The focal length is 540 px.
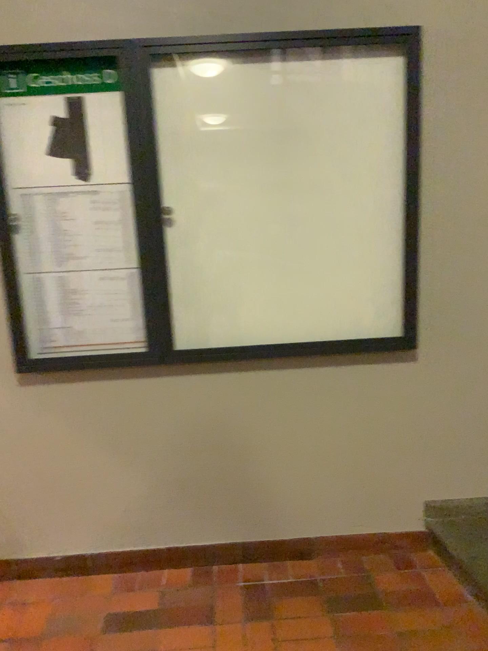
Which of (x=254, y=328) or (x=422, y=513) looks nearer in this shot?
(x=254, y=328)

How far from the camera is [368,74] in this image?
1.91 m

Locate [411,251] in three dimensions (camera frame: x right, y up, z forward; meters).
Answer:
(0.63, 0.25, 2.03)

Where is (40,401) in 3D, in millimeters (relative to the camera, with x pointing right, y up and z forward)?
(-778, -321, 2082)

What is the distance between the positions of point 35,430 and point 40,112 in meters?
1.18

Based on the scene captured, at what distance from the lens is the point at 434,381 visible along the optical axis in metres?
2.14

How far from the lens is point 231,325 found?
81.1 inches

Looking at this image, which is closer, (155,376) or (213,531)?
(155,376)

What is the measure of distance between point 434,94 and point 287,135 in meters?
0.54

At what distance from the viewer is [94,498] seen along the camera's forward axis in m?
2.17

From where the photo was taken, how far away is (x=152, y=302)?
6.59 ft

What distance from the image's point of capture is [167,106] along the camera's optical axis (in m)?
1.89

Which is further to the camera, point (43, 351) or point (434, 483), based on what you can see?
point (434, 483)

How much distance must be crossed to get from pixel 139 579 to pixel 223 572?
1.10 feet

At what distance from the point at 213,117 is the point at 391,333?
41.0 inches

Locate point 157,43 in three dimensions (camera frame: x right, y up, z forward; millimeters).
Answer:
(-293, 943, 1856)

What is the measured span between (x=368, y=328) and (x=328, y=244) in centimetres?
36

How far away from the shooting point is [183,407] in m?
2.11

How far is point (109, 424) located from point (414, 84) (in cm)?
169

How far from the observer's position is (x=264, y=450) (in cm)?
217

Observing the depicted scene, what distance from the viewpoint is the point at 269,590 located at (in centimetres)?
206
